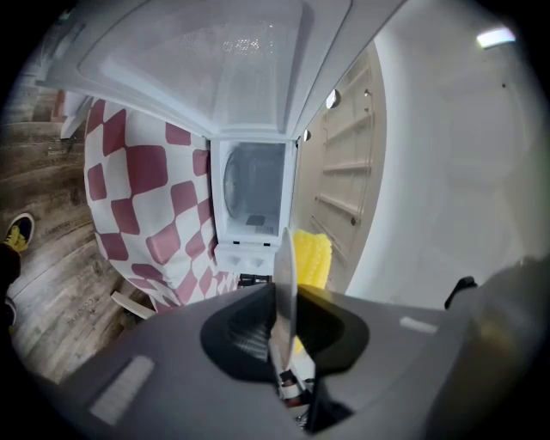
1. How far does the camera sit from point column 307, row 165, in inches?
206.1 in
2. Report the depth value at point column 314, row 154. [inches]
198.5 in
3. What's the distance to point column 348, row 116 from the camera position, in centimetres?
327.3 cm
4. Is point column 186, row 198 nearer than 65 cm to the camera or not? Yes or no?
Yes
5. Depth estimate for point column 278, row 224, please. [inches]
16.1 in
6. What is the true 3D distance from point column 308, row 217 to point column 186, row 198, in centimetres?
612.1 cm
